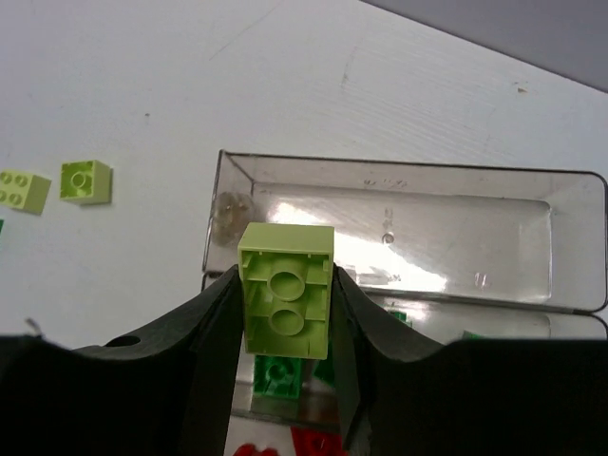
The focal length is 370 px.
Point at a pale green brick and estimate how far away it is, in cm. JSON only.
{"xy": [286, 275], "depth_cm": 13.2}
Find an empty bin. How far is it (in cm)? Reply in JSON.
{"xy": [456, 228], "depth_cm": 27.0}
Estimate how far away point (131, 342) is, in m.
0.074
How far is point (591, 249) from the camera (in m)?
0.251
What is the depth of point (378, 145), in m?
0.288
